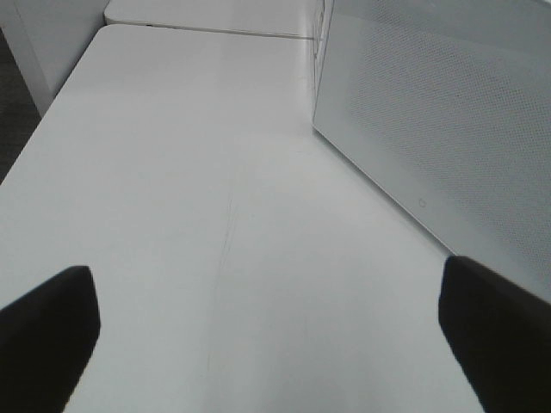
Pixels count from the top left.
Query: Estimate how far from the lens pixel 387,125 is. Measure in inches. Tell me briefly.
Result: Roughly 17.8 in.
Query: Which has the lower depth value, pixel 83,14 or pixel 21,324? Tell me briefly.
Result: Pixel 21,324 is nearer.
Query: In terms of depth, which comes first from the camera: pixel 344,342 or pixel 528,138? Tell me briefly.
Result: That's pixel 528,138.
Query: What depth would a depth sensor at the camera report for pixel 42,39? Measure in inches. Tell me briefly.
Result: About 22.3 in from the camera.
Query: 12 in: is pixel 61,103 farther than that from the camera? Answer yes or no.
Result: Yes
